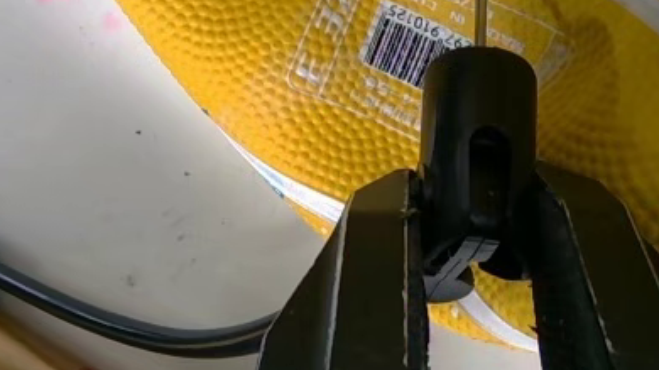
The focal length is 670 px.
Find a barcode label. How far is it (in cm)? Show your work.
Location: (414, 31)
Opposite edges: (396, 78), (426, 19)
Apparent span = √((426 - 396)² + (78 - 19)²) = 66 px
Real span ≈ 1.3 cm
Depth = focal length · real span / apparent span = 670 · 1.3 / 66 = 13.2 cm
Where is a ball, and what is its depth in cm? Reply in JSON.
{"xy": [658, 83], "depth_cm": 9.8}
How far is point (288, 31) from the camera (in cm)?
13.0
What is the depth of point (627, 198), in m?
0.10
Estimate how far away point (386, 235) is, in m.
0.08
